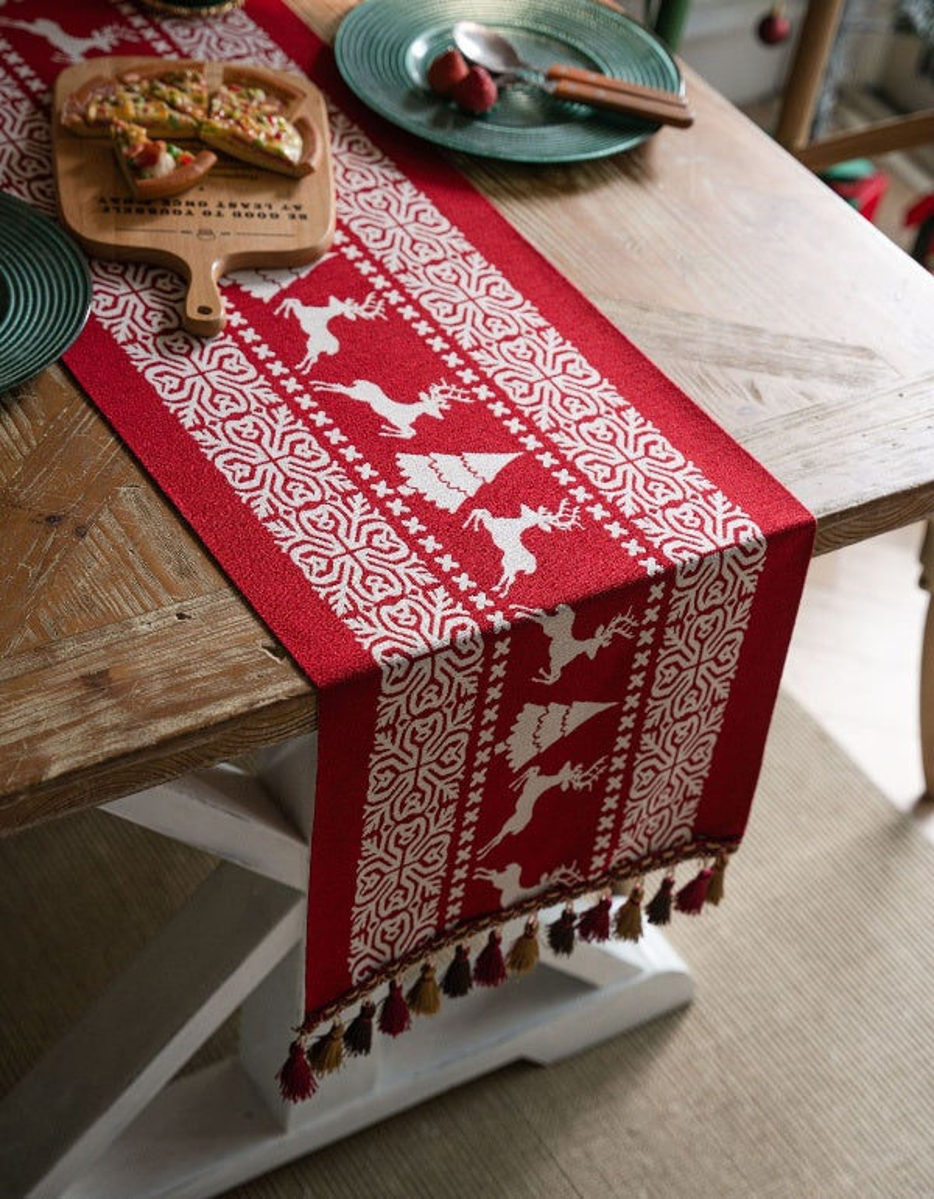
From the image, the width of the wooden cutting board is estimated at 0.2 m.
The length of the pizza with toppings near (192, 117) is about 0.2 m.
